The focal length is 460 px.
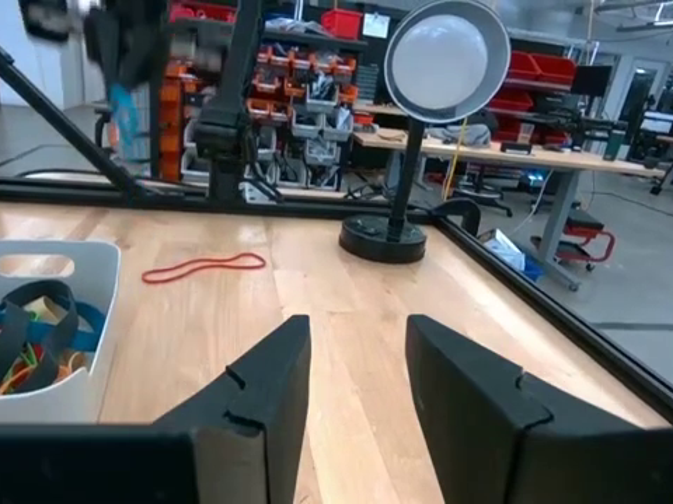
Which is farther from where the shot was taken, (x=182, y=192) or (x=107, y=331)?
(x=182, y=192)

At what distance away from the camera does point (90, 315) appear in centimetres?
34.5

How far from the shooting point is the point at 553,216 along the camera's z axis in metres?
2.84

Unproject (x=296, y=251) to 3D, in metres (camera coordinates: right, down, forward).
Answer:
(-0.055, -0.001, 0.620)

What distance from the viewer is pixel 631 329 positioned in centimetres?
228.7

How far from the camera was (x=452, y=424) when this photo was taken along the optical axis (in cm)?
8.1

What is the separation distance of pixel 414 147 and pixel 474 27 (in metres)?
0.19

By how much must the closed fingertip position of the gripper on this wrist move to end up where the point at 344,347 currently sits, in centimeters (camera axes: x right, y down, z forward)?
(0.2, 6.9, 31.0)

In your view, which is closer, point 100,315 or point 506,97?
point 100,315

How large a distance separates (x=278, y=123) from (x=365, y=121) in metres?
0.52

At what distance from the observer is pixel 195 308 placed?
1.461 feet

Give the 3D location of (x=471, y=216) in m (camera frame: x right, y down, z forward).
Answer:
(0.238, -0.063, 0.822)

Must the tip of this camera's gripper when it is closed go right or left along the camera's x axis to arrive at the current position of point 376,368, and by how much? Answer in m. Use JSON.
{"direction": "right", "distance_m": 0.029}

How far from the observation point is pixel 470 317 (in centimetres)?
50.9

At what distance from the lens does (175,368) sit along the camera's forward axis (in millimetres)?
357

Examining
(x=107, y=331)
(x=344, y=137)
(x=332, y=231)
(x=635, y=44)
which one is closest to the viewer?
(x=107, y=331)

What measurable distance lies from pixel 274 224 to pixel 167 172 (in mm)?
2038

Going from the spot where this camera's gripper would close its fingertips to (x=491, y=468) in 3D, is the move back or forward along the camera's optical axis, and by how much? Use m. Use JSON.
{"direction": "back", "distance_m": 0.042}

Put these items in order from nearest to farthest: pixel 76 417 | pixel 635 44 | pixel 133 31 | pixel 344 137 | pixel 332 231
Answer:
1. pixel 76 417
2. pixel 133 31
3. pixel 332 231
4. pixel 344 137
5. pixel 635 44

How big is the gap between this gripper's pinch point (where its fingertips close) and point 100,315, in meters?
0.30

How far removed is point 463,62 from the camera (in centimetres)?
46.7

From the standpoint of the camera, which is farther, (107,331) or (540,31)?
(540,31)

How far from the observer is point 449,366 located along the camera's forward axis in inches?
3.19

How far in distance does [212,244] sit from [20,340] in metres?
0.33

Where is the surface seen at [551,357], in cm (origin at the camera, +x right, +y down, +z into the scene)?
(20.7, 10.2, 45.0)

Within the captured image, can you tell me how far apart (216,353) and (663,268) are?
145.06 inches

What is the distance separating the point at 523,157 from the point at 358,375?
2280 millimetres
